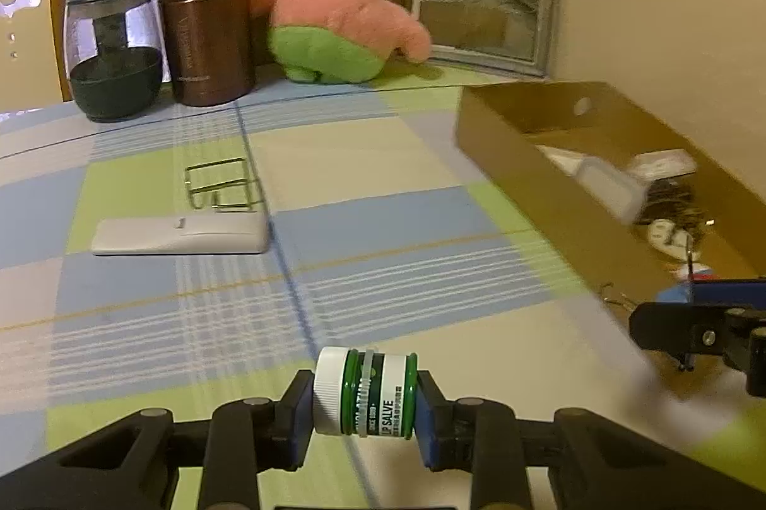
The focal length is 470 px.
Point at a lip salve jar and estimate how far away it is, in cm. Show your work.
Position in the image: (363, 393)
Opposite edges: (361, 436), (367, 350)
Apparent size = sqrt((367 - 361)^2 + (436 - 350)^2) = 86 px
Physical size: about 2.7 cm
Distance from the camera = focal length * physical size / apparent size = 470 * 2.7 / 86 = 14.8 cm
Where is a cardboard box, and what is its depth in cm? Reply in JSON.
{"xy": [503, 123], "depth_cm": 37.6}
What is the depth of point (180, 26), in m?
0.46
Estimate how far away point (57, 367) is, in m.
0.26
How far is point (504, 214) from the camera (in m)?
0.39
